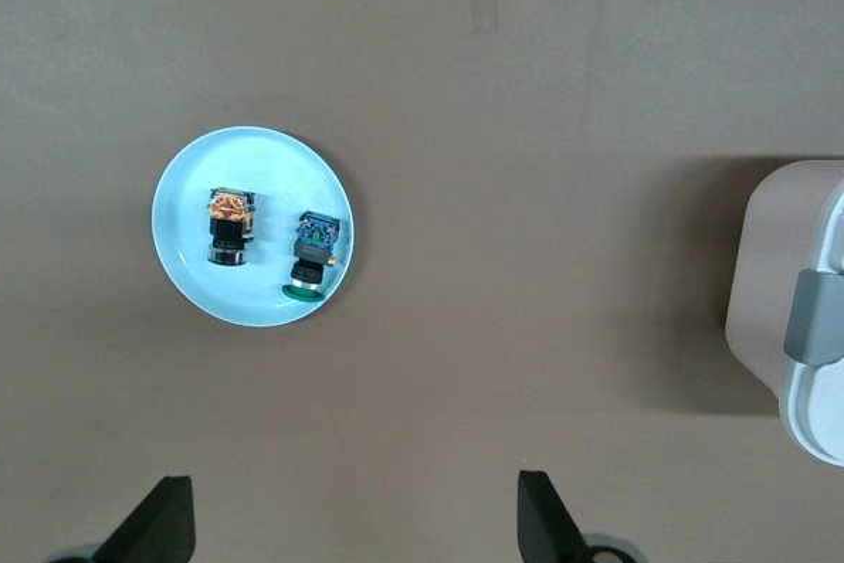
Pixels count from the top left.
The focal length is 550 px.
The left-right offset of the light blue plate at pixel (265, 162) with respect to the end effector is 0.107 meters left.
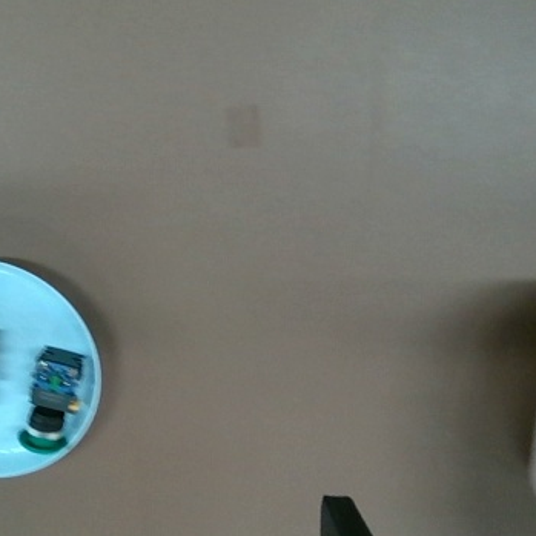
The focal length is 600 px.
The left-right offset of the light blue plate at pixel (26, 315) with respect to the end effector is 0.118 meters left.
